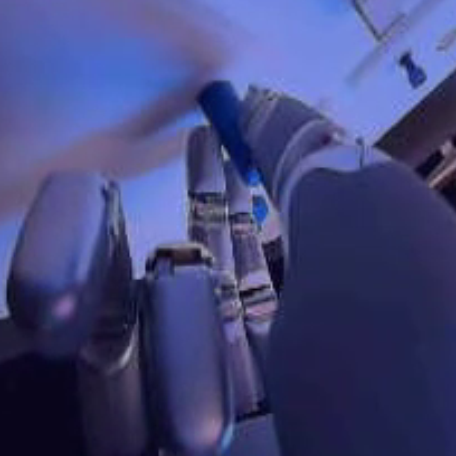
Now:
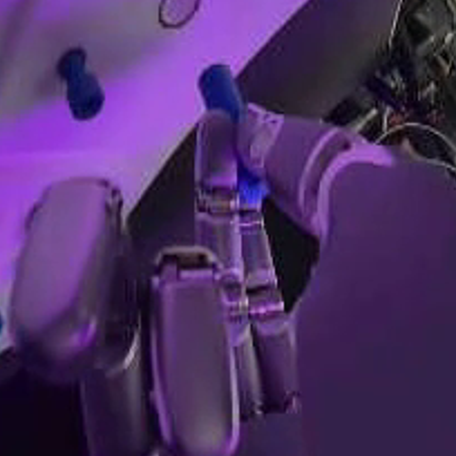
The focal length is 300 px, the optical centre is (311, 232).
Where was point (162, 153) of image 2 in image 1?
[388, 124]
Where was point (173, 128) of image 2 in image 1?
[402, 108]
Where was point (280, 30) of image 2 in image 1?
out of view
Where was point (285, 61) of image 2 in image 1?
out of view
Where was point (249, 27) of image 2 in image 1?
out of view
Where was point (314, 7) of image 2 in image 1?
out of view
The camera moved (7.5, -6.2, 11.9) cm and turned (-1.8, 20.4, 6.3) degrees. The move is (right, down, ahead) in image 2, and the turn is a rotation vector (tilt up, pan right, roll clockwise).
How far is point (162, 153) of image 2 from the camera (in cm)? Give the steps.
Match in image 1: (388, 124)
Lens distortion: too large to triangulate
Depth ≈ 21.7 cm
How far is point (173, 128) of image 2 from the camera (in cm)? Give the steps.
Match in image 1: (402, 108)
Lens distortion: too large to triangulate
Depth ≈ 20.1 cm
